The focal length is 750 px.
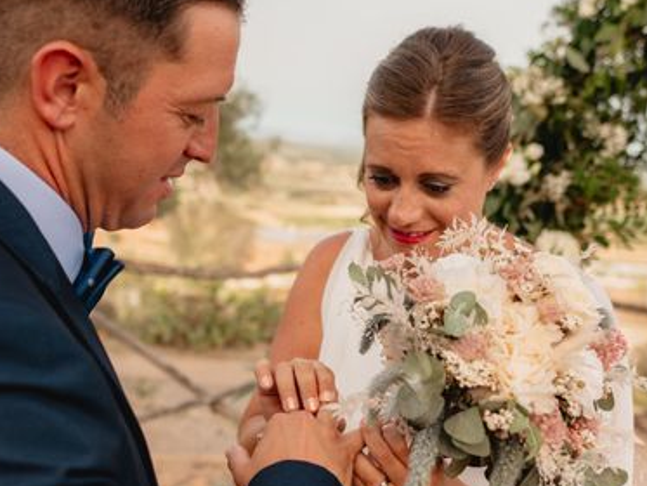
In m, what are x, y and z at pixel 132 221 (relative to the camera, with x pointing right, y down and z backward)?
(-0.39, -0.04, -1.51)

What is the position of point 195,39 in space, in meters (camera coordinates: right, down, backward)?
(-0.22, -0.36, -1.32)

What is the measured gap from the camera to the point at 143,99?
51.4 inches

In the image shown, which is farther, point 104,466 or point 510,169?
point 510,169

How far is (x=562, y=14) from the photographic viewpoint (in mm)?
3901

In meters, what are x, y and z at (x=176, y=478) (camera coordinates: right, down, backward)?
(-1.45, 2.32, -7.32)

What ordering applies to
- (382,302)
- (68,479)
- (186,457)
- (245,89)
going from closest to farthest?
(68,479), (382,302), (186,457), (245,89)

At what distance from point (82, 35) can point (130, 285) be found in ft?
46.6

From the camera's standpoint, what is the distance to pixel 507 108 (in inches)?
95.4

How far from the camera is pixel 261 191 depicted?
2066 cm

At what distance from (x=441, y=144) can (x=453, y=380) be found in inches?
38.5

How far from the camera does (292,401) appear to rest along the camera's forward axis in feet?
5.43

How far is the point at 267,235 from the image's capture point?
62.9ft

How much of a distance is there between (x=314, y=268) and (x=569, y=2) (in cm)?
234

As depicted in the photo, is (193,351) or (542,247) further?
(193,351)

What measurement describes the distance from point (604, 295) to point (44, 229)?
1.49 metres

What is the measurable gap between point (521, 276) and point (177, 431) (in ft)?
27.0

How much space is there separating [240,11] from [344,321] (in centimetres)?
108

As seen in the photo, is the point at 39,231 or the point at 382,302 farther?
the point at 382,302

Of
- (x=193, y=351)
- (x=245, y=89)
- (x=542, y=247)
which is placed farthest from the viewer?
(x=245, y=89)

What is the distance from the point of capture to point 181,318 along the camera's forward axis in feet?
43.8

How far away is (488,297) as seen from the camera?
1.47 meters

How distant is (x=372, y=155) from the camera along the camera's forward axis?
2.34 m
